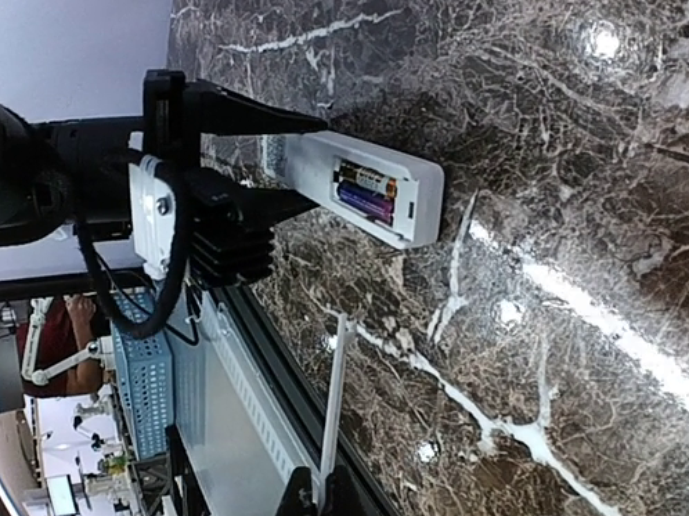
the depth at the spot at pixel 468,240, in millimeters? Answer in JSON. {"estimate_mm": 188}
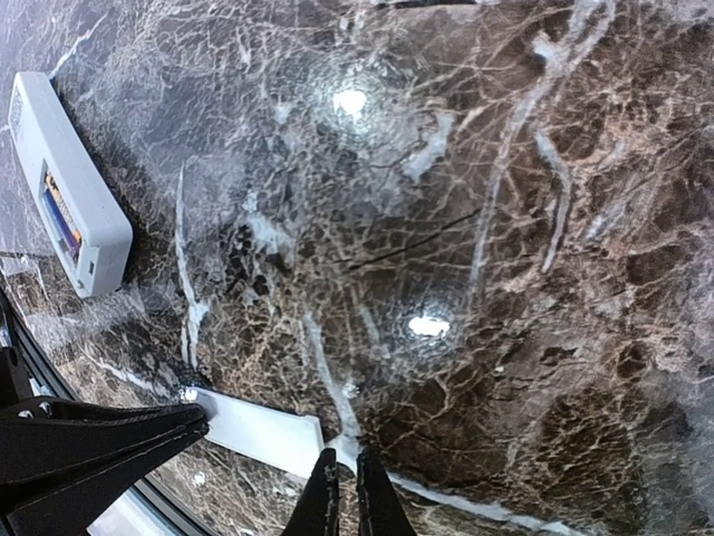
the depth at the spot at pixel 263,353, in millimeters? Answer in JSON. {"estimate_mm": 108}
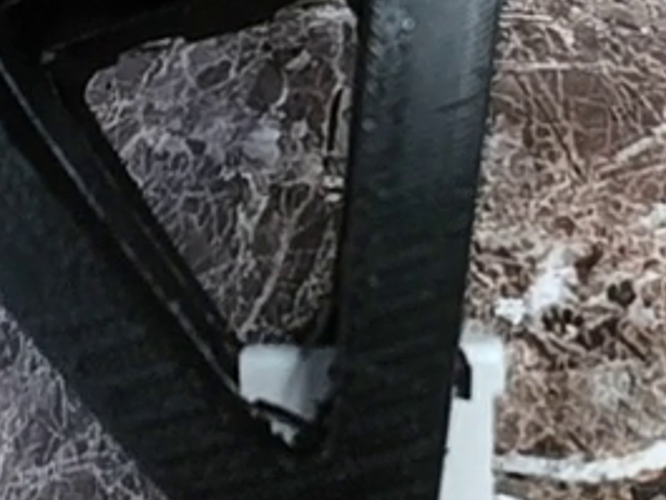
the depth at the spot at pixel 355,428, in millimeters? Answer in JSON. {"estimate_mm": 72}
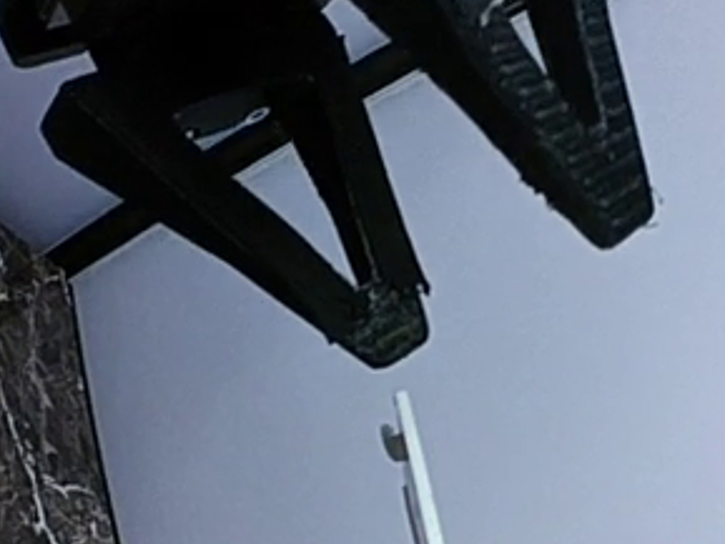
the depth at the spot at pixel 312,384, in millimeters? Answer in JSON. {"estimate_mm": 782}
